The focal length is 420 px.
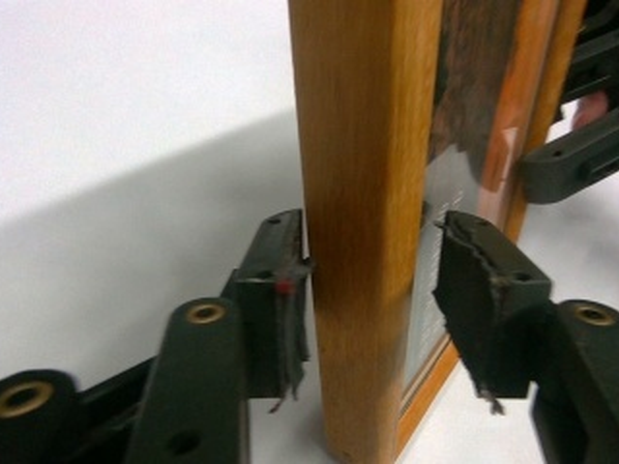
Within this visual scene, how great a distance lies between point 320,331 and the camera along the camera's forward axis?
0.101 metres

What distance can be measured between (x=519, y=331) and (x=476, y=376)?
1.3 centimetres

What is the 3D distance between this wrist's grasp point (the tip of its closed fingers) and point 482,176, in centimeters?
5.5

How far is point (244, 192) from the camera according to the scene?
20.6 centimetres

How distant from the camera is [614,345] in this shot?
0.059 m

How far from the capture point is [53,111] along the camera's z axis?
20.1 centimetres

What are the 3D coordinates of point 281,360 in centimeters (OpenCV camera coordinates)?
(-0.5, 2.4, 7.9)

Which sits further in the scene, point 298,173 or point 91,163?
point 298,173

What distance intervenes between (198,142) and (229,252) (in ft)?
0.220

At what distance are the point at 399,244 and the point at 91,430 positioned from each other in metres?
0.058

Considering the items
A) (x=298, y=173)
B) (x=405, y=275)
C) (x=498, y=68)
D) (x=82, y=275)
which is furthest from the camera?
(x=298, y=173)

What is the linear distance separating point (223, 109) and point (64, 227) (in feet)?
0.349

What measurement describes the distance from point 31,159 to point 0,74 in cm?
5.7

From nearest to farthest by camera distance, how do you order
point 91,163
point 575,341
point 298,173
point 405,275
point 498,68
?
1. point 575,341
2. point 405,275
3. point 498,68
4. point 91,163
5. point 298,173

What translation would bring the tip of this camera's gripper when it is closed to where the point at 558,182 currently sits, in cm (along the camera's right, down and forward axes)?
(7.3, -2.0, 3.4)

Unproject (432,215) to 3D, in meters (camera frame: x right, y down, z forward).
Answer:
(0.029, -0.004, 0.098)

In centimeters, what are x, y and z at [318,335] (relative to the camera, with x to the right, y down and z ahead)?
(0.2, 2.5, 10.2)

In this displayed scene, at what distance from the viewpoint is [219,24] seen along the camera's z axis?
288 millimetres

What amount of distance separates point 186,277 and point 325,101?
0.118 m

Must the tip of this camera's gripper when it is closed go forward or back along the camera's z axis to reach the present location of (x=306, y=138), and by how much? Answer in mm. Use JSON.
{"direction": "back", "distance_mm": 32}

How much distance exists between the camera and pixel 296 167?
0.227 meters

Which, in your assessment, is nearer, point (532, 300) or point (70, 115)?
point (532, 300)

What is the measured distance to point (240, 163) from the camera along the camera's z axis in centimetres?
21.6

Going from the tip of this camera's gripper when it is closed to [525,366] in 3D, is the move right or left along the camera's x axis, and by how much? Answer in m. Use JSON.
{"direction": "right", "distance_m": 0.023}

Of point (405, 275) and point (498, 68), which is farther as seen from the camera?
point (498, 68)

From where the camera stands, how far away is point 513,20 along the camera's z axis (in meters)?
0.114

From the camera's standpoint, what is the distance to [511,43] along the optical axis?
0.119 m
